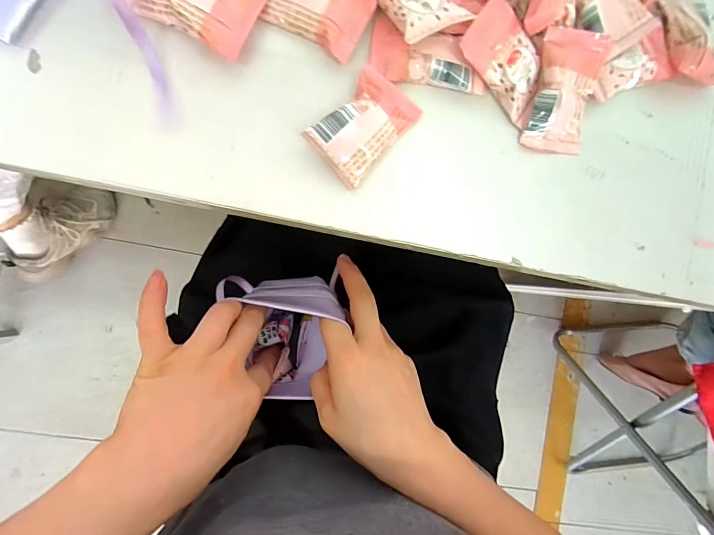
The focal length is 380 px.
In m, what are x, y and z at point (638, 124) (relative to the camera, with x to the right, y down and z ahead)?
(0.189, -0.096, 0.259)

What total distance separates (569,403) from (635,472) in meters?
0.252

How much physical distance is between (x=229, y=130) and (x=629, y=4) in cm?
25.1

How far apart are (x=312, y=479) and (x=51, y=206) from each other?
2.695 ft

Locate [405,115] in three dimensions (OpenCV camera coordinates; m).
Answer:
(0.029, -0.091, 0.229)

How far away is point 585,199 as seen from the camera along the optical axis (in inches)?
10.06

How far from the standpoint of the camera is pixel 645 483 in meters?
1.018

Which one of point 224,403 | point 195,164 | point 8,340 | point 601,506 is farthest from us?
point 601,506

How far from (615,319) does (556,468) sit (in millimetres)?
427

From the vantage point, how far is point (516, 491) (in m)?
0.982

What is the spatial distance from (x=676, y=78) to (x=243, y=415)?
357 millimetres

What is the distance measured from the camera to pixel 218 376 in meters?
0.245

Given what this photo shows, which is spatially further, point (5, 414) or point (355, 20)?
point (5, 414)

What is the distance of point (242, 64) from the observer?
224 millimetres

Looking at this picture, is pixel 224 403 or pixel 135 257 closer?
pixel 224 403

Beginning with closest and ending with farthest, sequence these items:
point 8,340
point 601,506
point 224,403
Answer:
point 224,403 < point 8,340 < point 601,506

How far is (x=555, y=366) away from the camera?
101.1 cm

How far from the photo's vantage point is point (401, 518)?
0.736ft

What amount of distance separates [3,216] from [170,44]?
68.1 centimetres

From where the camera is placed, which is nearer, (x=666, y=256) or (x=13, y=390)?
(x=666, y=256)

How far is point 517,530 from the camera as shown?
0.267m

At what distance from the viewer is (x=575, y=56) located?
0.750 feet

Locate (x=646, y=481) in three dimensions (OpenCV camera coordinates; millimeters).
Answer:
(762, 564, 1013)
